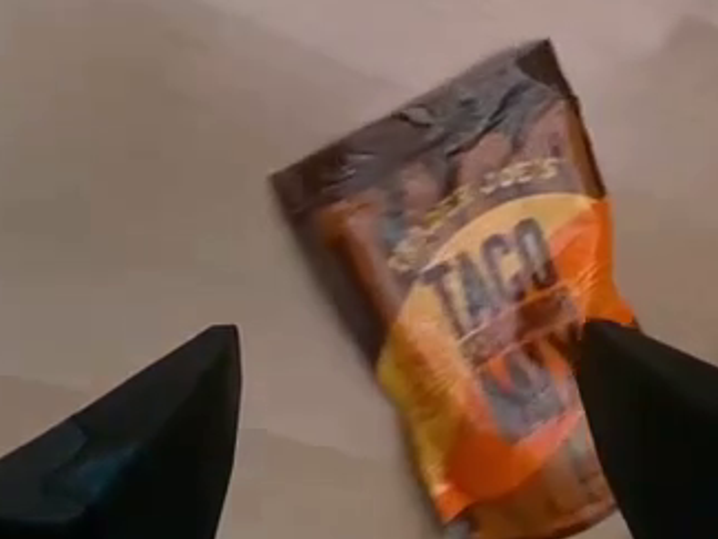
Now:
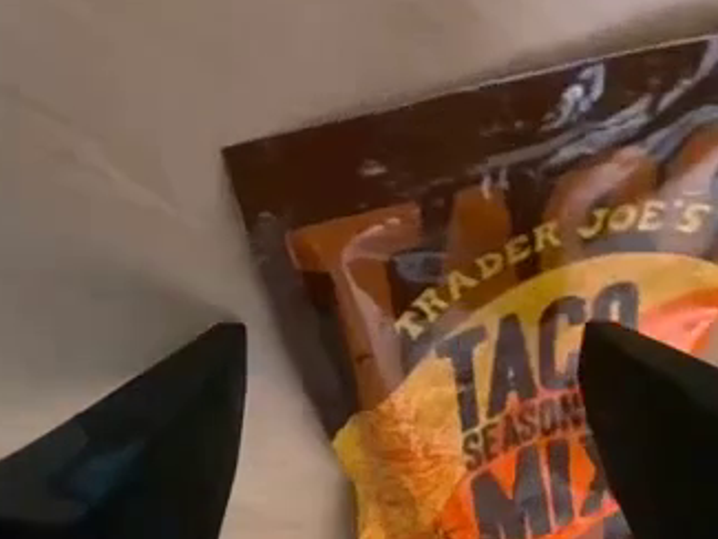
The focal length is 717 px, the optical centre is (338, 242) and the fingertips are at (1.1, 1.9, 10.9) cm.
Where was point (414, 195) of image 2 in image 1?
[375, 182]
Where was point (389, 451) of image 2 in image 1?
[409, 357]
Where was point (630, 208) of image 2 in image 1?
[508, 170]
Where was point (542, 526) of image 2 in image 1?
[538, 417]
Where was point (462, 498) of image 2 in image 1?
[470, 396]
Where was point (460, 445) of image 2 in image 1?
[459, 349]
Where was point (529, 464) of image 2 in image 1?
[515, 364]
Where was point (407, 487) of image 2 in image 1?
[430, 392]
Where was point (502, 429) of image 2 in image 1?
[486, 337]
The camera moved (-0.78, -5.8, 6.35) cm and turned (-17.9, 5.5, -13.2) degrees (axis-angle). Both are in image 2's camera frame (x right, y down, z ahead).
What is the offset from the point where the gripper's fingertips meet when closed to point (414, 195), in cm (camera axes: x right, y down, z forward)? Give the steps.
Match in image 1: (375, 182)
Lens distortion: small
With the camera's turn undone = (375, 182) rotated by (17.9, -5.5, 13.2) degrees = (347, -52)
Shift in y = -52 - 195 = -247 px
Pixels from centre = -52 - 242 = -294 px
Depth = (focal length * move down - pixels from centre * move ahead) / shift = (717 * (-5.8) - (-294) * 6.35) / (-247) = (-4158.6 - (-1866.9)) / (-247) = -2291.7 / (-247) = 9.3 cm
Right of the camera = (x - centre x) * depth / focal length = (414 - 338) * 9.3 / 717 = 1.0 cm
Down from the camera = (y - centre y) * depth / focal length = (195 - 242) * 9.3 / 717 = -0.6 cm
From the fingertips = (right, down, depth) - fingertips = (1.0, -0.6, 9.3) - (1.1, 1.9, 10.9) = (-0.1, -2.5, -1.6) cm
Between the fingers? no
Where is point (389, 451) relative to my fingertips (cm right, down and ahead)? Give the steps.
Match in image 1: (409, 357)
Lens distortion: small
With the camera's turn undone = (409, 357) rotated by (17.9, -5.5, 13.2) degrees = (338, 138)
Shift in y = 138 - 451 = -313 px
Pixels from centre = 138 - 242 = -104 px
Depth = (focal length * move down - pixels from centre * move ahead) / shift = (717 * (-5.8) - (-104) * 6.35) / (-313) = (-4158.6 - (-660.4)) / (-313) = -3498.2 / (-313) = 11.2 cm
Right of the camera = (x - centre x) * depth / focal length = (389 - 338) * 11.2 / 717 = 0.8 cm
Down from the camera = (y - centre y) * depth / focal length = (451 - 242) * 11.2 / 717 = 3.3 cm
From the fingertips = (right, down, depth) - fingertips = (0.8, 3.3, 11.2) - (1.1, 1.9, 10.9) = (-0.3, 1.4, 0.3) cm
Between the fingers? maybe
